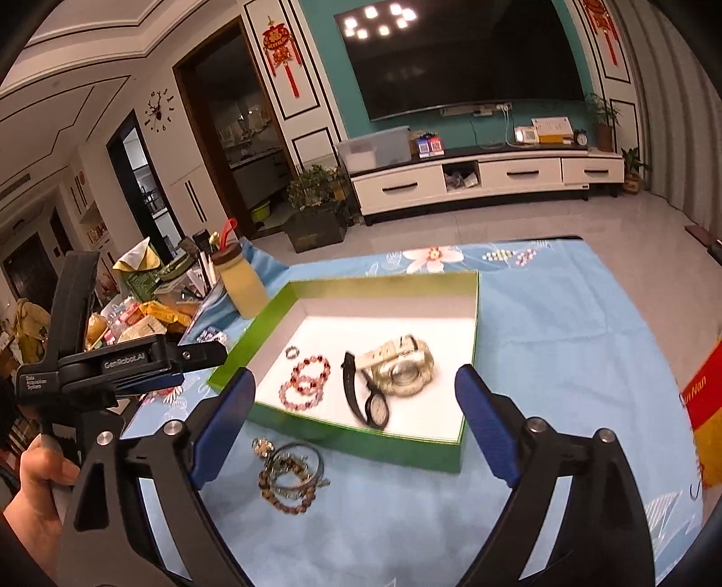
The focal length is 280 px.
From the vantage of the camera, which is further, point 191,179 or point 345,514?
point 191,179

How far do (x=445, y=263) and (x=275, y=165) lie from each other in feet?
12.20

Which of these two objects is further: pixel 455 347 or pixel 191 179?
pixel 191 179

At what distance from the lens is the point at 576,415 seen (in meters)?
0.18

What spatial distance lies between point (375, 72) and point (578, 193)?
5.446 feet

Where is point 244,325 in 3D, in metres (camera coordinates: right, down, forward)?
(-0.212, 0.061, 0.493)

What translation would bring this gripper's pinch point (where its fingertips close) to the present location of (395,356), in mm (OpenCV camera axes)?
(35, 23, 128)

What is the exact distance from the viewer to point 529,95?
1.28 metres

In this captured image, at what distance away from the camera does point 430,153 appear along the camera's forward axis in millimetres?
1605

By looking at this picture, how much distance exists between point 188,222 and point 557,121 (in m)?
3.66

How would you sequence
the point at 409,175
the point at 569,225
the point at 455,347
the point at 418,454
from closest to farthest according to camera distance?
1. the point at 418,454
2. the point at 455,347
3. the point at 569,225
4. the point at 409,175

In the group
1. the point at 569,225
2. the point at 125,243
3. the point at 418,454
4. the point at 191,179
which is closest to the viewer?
the point at 418,454

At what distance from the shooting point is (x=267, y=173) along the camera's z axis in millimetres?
3331

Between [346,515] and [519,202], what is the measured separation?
6.604 feet

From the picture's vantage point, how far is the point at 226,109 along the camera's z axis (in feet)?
10.31

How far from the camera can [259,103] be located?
3.18 metres

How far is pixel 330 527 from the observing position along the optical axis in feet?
0.59

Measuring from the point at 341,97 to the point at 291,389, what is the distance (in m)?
2.07

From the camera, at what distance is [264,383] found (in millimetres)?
354

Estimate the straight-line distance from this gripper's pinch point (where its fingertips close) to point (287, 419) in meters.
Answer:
0.14

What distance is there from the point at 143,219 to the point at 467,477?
4245 millimetres

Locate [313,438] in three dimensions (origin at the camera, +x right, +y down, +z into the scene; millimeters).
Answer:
(-42, 139, 240)

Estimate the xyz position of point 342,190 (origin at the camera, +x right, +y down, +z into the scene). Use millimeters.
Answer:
(-105, -750, 1930)

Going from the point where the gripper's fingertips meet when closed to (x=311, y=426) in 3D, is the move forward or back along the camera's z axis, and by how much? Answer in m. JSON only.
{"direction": "forward", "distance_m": 0.086}

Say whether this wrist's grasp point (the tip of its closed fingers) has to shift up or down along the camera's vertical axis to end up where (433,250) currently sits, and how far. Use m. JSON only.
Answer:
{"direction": "up", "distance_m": 0.116}

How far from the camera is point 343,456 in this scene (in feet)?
0.79

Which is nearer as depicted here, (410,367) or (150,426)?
(410,367)
